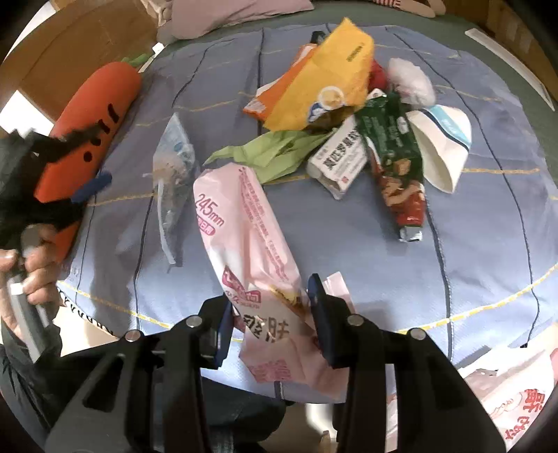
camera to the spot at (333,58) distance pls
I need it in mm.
116 millimetres.
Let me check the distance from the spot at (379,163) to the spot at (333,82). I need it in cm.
8.2 centimetres.
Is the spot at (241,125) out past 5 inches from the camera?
Yes.
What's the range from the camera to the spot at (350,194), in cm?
19.2 centimetres.
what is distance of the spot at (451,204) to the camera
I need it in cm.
16.4 centimetres.
